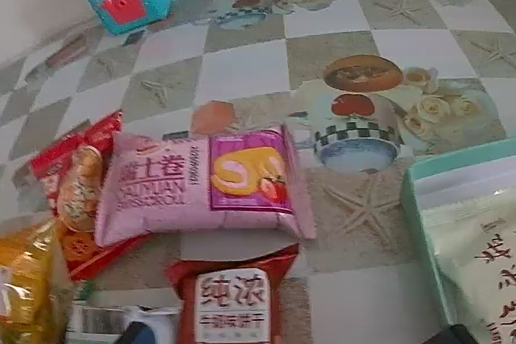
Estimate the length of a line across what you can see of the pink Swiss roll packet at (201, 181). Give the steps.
Actual size ≈ 4.4 cm
Opposite edges: (200, 135), (204, 228)
Apparent size = sqrt((204 - 200)^2 + (228 - 135)^2) = 93 px
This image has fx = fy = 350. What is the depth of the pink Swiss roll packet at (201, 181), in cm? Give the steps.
Depth = focal length * actual size / apparent size = 350 * 4.4 / 93 = 16.6 cm
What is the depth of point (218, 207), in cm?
15.4
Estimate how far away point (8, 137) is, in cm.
25.8
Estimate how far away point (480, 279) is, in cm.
13.4
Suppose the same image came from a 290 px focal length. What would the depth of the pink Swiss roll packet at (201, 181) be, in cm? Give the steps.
Depth = focal length * actual size / apparent size = 290 * 4.4 / 93 = 13.7 cm
